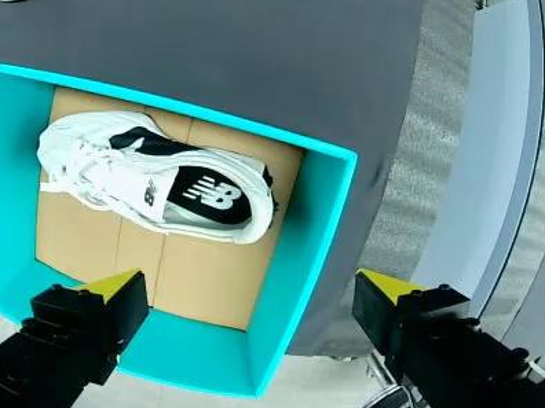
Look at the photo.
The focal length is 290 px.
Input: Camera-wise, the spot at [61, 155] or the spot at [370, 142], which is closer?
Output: the spot at [61, 155]
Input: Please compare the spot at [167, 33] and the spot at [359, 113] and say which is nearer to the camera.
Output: the spot at [167, 33]
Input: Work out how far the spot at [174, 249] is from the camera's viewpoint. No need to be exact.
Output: 37 centimeters
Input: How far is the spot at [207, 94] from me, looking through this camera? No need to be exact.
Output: 33 centimeters
